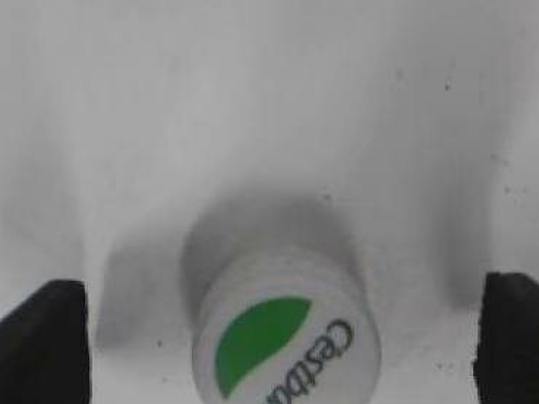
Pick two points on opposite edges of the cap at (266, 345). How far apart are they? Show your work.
Real size ≈ 2.9 cm
Edges: (191, 365), (373, 319)
Apparent size = √((373 − 191)² + (365 − 319)²) = 188 px
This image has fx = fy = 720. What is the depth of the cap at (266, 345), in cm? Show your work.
Distance = focal length × real size / apparent size = 720 × 2.9 / 188 = 11.1 cm
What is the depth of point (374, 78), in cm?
11.3
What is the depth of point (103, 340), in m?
0.123
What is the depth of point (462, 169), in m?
0.117
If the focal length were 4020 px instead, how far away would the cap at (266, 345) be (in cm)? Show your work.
Distance = focal length × real size / apparent size = 4020 × 2.9 / 188 = 62.0 cm
